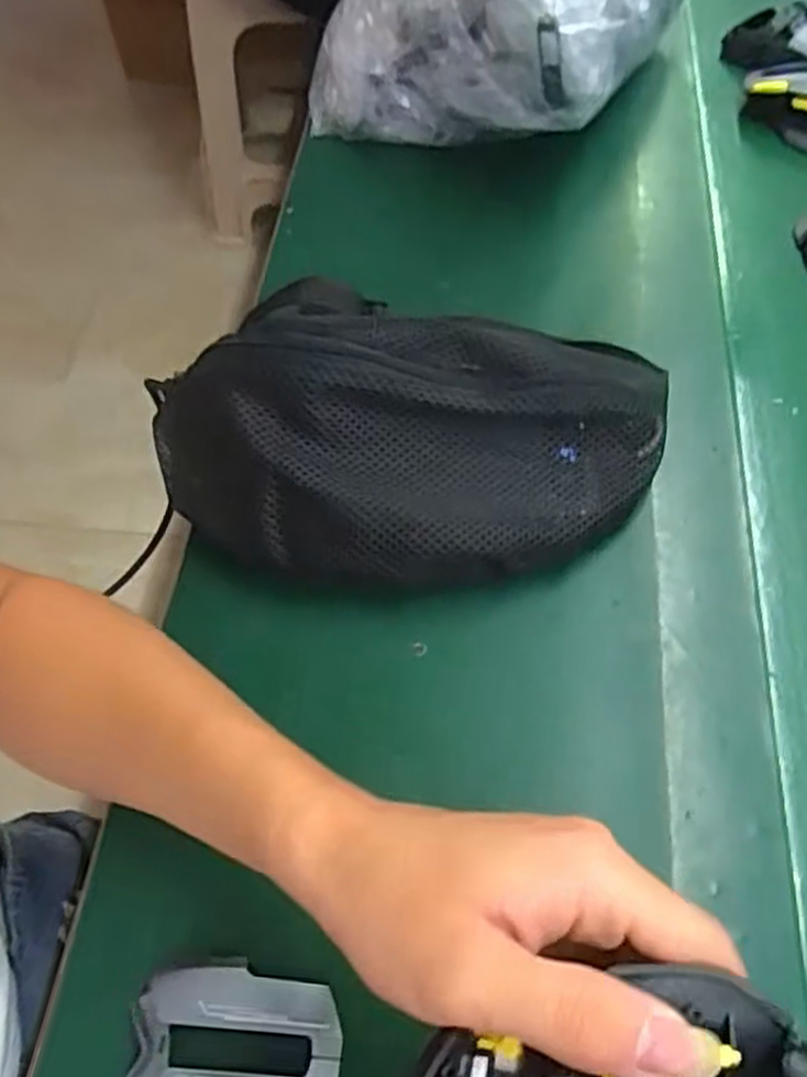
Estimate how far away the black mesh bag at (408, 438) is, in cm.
41.4
